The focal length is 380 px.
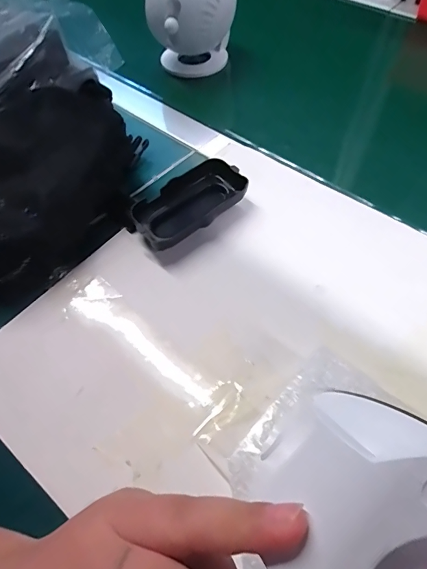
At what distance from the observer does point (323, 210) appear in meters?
0.355

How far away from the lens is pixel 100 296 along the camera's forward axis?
32.3 centimetres

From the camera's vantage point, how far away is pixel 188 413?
27.0 centimetres

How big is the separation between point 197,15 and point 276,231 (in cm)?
28.8

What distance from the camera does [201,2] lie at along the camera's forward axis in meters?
0.434

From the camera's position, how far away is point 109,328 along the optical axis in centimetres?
30.9

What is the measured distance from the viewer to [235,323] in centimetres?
30.6

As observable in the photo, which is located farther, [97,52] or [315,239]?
[97,52]

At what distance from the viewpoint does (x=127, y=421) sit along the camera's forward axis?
27.2 centimetres

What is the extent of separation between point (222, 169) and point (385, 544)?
0.325 meters

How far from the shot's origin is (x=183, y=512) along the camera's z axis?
13.4 cm

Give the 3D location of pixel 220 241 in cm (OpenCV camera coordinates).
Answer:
(0.6, -3.9, 34.8)

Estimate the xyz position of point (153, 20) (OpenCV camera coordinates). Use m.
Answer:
(-0.073, -0.322, 0.464)

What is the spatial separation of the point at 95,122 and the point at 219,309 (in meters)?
0.240

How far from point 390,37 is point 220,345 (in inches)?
26.08

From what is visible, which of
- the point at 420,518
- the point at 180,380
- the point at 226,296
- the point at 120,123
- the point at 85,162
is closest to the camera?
the point at 420,518

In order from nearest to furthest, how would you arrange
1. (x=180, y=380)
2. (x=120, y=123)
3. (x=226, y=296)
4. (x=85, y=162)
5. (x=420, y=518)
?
(x=420, y=518) → (x=180, y=380) → (x=226, y=296) → (x=85, y=162) → (x=120, y=123)

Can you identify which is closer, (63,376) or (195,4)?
(63,376)

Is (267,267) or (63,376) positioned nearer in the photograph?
(63,376)

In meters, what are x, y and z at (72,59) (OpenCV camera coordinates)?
(-0.154, -0.245, 0.415)

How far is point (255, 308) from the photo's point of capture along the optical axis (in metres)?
0.311

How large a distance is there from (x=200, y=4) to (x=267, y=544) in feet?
1.678

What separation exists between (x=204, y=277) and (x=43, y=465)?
183 mm
